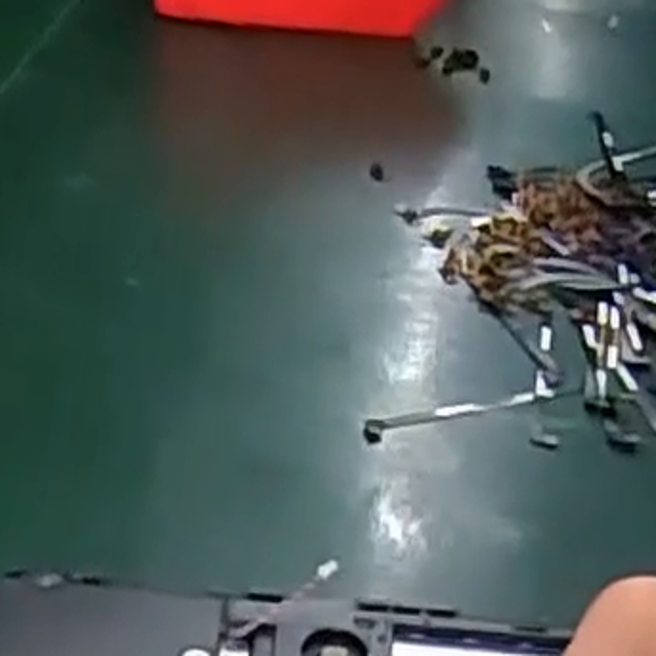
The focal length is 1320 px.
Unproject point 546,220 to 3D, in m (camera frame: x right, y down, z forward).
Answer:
(0.065, -0.032, 0.399)

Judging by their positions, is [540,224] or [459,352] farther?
[540,224]

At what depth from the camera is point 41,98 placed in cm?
44.1

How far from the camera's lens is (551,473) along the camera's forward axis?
0.304m

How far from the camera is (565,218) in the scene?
1.312ft

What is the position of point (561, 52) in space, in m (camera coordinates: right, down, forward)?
(0.092, -0.109, 0.526)

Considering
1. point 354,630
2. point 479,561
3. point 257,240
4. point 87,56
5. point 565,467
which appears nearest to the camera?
point 354,630

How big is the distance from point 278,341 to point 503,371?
0.058 m

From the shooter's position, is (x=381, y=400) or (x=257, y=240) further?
(x=257, y=240)

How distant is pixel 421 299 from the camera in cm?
35.9

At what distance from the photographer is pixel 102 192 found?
39.3 cm

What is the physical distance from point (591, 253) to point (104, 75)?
191mm

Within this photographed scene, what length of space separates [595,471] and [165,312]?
0.389 ft

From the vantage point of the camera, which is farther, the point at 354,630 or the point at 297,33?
the point at 297,33

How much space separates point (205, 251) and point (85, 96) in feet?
0.359

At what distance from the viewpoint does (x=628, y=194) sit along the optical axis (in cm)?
41.8

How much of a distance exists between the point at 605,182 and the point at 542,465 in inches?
5.78

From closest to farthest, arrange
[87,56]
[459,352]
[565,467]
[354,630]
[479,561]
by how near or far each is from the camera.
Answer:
[354,630], [479,561], [565,467], [459,352], [87,56]

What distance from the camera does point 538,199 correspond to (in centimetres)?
40.9

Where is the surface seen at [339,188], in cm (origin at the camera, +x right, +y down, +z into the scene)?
(0.4, -4.3, 40.6)

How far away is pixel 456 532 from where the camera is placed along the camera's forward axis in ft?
0.912

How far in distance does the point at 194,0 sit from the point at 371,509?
0.266m

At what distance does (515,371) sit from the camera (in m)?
0.334
